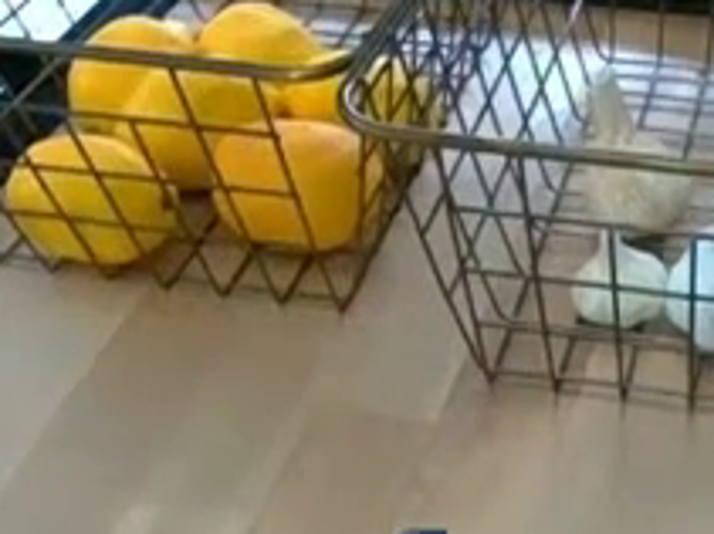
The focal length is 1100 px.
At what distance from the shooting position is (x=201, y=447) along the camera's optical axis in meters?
0.406

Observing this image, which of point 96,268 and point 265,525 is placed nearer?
point 265,525

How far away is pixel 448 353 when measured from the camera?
421mm

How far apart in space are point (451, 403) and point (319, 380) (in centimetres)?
5.2

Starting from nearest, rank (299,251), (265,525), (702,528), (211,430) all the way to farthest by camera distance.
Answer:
(702,528) < (265,525) < (211,430) < (299,251)

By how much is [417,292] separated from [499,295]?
33 millimetres

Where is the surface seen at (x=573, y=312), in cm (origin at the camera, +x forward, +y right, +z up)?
(42.7, 8.4, -1.7)

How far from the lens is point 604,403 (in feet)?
1.269

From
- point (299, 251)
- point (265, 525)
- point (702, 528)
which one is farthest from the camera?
point (299, 251)

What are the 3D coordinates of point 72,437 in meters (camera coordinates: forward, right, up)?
(0.421, -0.097, -0.062)

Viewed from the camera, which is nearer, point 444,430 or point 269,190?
point 444,430

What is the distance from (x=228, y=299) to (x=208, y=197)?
0.207ft

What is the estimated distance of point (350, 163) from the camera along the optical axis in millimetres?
450

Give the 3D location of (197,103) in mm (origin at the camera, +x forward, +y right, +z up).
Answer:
(462, -57, 62)

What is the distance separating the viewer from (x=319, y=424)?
0.405 metres

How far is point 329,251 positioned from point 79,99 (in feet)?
0.374

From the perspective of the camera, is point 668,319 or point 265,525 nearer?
point 265,525

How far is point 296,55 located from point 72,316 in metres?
0.149

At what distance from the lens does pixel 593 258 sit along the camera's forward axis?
0.431 m

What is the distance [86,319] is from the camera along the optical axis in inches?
18.54

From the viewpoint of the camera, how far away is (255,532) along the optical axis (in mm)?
373

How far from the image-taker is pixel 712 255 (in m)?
0.383

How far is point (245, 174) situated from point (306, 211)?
26mm
